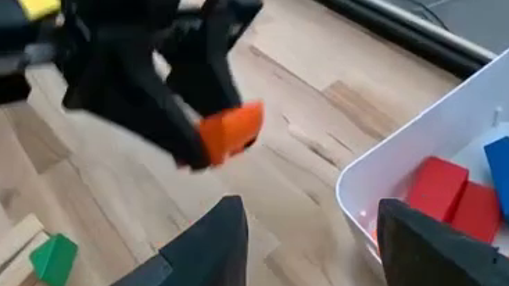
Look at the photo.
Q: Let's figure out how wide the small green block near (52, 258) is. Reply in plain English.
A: To grasp the small green block near (52, 258), the gripper must open about 3.2 centimetres.
